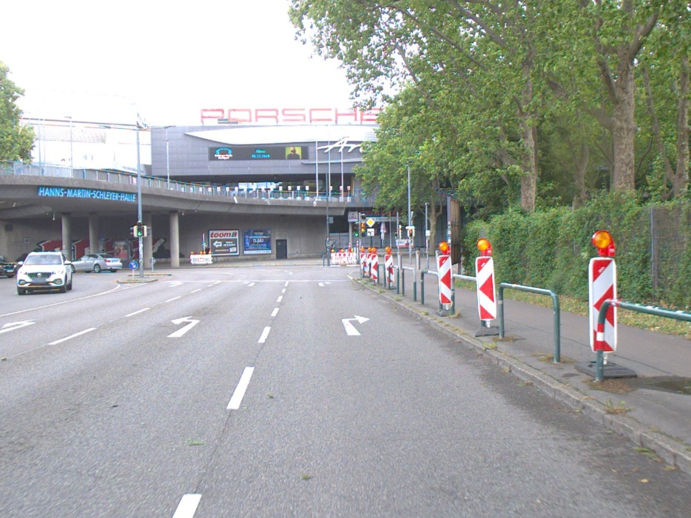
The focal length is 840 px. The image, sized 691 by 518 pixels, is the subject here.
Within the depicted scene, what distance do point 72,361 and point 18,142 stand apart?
236ft

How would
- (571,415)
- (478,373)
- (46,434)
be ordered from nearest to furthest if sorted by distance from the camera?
(46,434), (571,415), (478,373)

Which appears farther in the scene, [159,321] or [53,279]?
[53,279]

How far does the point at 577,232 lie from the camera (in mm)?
21049

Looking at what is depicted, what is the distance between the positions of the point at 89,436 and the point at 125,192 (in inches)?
2510

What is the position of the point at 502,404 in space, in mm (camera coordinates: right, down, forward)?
(1588, 1406, 8447)

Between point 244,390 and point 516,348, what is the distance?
4324mm

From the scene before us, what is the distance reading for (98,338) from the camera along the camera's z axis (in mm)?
15307

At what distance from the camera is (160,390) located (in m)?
9.53

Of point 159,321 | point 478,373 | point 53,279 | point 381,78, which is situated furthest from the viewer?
point 381,78

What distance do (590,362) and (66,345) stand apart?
8755 millimetres

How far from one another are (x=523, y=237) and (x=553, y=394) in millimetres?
17346

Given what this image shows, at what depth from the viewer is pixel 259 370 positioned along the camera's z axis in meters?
11.0

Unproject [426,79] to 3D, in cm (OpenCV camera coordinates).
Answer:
(342, -721, 3510)

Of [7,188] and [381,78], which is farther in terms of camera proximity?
[7,188]

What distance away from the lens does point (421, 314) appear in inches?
756

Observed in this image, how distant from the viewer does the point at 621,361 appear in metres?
10.00

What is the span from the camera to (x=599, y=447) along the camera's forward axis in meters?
6.50

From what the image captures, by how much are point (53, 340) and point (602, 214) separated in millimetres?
12543

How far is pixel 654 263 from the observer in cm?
1698

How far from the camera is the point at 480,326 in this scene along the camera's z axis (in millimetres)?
15441

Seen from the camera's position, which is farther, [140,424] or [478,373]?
[478,373]

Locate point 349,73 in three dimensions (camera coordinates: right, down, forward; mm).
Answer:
(201, -8064, 38299)
